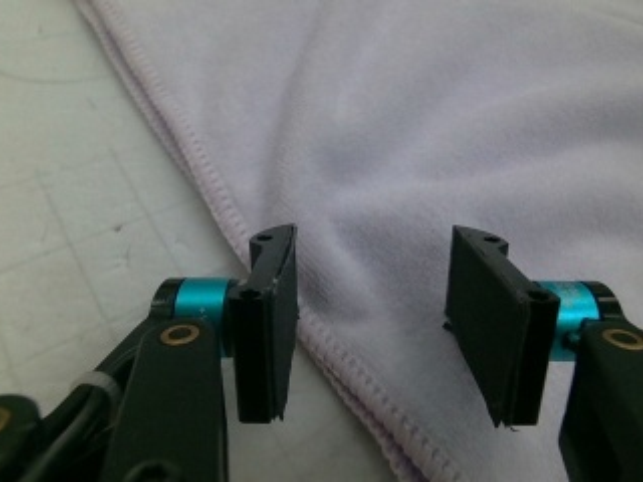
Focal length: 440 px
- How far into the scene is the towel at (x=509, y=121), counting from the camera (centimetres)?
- 17.5 centimetres
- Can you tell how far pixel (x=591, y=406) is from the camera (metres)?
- 0.065 metres
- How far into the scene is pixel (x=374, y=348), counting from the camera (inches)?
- 3.8 inches
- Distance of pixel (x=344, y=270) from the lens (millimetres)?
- 105 millimetres
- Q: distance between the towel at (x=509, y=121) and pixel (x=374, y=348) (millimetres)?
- 126 millimetres
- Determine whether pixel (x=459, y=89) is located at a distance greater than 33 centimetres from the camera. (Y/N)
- N
